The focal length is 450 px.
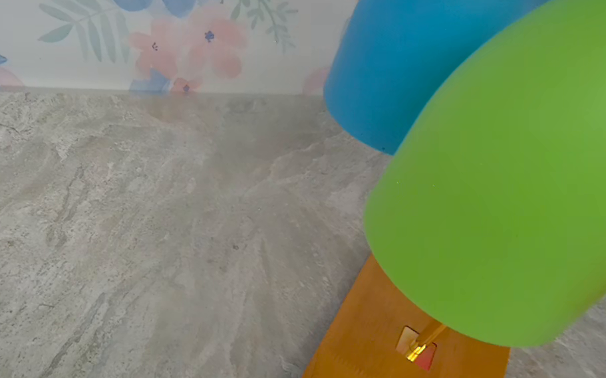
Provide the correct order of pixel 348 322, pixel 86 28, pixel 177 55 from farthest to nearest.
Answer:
pixel 177 55
pixel 86 28
pixel 348 322

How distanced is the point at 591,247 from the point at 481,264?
0.089ft

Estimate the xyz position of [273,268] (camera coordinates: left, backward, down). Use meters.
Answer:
(0.029, -0.401, 0.066)

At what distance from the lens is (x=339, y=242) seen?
44.6cm

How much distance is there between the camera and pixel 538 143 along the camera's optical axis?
0.143 meters

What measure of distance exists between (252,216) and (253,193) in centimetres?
3.1

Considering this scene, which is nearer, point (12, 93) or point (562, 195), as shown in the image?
point (562, 195)

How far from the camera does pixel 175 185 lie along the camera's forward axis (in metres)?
0.433

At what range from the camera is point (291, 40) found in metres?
0.581

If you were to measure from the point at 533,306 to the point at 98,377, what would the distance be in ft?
0.862

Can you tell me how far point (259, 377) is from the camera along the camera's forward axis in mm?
329

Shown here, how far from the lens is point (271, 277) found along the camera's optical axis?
39.4cm

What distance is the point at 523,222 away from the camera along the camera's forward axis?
5.91 inches

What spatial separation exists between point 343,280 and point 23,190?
30.4 centimetres

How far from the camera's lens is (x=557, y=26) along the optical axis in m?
0.146

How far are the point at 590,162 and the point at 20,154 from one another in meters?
0.440

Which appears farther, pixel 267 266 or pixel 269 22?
pixel 269 22

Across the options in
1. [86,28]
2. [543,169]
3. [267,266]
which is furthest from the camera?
[86,28]

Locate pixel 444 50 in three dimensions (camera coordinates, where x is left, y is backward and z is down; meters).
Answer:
(-0.058, -0.216, -0.056)

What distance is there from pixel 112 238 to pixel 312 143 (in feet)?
0.853

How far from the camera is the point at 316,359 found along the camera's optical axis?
331 mm

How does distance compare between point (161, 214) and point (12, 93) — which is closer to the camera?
point (161, 214)

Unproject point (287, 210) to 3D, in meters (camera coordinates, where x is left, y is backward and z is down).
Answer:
(0.019, -0.456, 0.021)
